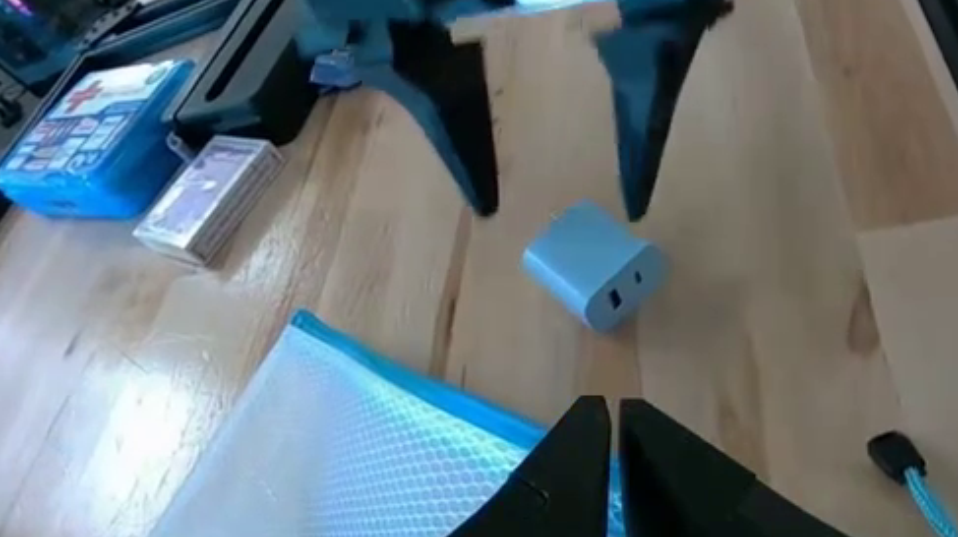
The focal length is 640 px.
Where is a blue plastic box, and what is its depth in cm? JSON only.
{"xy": [89, 168], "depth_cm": 45.5}
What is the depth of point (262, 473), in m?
0.299
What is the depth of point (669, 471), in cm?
7.7
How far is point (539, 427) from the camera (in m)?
0.259
